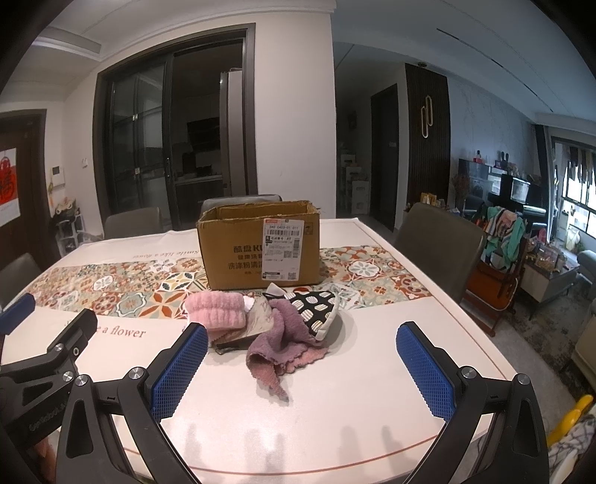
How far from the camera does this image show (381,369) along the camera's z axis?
272mm

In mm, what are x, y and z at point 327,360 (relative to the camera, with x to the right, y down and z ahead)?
(36, 144, 295)

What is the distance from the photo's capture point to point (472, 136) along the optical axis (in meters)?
2.199

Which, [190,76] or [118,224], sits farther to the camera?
[190,76]

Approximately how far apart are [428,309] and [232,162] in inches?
69.55

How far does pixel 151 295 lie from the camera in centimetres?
43.7

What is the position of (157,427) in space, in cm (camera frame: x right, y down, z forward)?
(-4.0, 4.7, 4.1)

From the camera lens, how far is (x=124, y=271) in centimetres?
53.9

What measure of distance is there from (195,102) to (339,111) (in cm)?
260.8

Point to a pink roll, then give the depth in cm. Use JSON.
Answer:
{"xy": [216, 309], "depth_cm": 29.0}

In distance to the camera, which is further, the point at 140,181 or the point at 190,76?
the point at 190,76

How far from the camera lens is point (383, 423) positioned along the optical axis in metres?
0.197

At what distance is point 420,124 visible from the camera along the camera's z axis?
213.9 centimetres

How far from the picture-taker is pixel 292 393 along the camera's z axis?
0.247 metres

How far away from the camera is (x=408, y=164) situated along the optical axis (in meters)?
2.371

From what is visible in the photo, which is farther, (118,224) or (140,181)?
(140,181)

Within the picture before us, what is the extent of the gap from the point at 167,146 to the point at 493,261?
2.543 m

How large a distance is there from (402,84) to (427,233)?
2.637 meters
